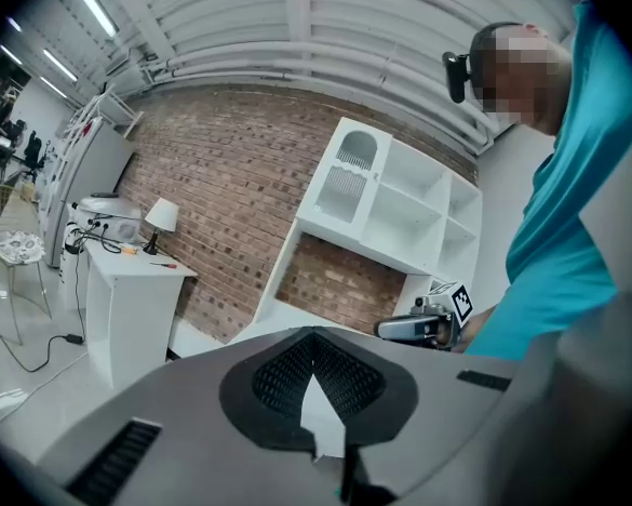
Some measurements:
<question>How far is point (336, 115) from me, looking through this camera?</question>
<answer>42.4 in</answer>
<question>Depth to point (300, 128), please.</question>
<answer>41.6 in</answer>
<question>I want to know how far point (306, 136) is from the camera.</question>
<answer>41.3 in</answer>
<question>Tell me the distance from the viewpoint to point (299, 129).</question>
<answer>41.5 in</answer>
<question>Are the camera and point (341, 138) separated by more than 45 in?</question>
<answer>no</answer>
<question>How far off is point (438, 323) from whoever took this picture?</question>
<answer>8.6 in</answer>
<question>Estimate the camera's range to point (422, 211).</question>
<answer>30.2 in</answer>
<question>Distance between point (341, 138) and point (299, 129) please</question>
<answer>22.3 in</answer>
